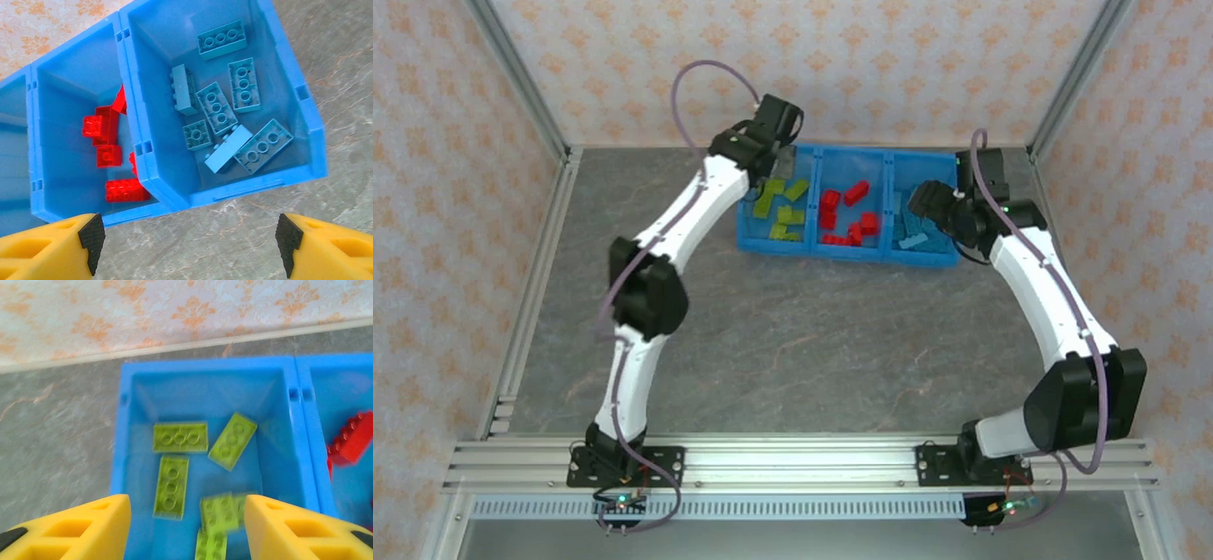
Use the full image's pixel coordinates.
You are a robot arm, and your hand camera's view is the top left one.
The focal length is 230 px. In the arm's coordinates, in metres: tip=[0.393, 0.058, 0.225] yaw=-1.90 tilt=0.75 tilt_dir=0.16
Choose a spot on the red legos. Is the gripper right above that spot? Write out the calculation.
Red legos: at (108, 146)
Where the gripper would land: (257, 196)
Gap right in the picture ~ -0.209 m
Gap up in the picture ~ 0.072 m
Picture right, in the arm's axes = (cos(yaw), sin(yaw)) = (cos(-1.90), sin(-1.90)) = (-0.323, -0.946)
Picture up, in the arm's axes = (-sin(yaw), cos(yaw)) = (0.946, -0.323)
Move = gap right * picture right + gap up * picture up = -0.209 * (-0.323, -0.946) + 0.072 * (0.946, -0.323) = (0.136, 0.174) m
Goal = tip + move = (0.393, 0.058) + (0.136, 0.174) = (0.529, 0.232) m
Length of the move = sqrt(0.136**2 + 0.174**2) = 0.221 m
Lined up (within 0.02 m)? 0.221 >= 0.02, so no
